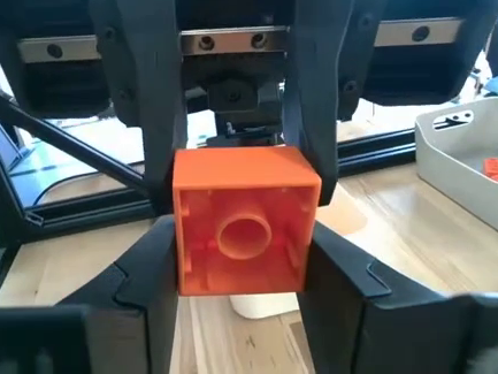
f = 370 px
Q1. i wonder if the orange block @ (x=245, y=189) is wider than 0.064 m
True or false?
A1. false

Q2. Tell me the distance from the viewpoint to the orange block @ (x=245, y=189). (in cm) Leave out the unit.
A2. 8.3

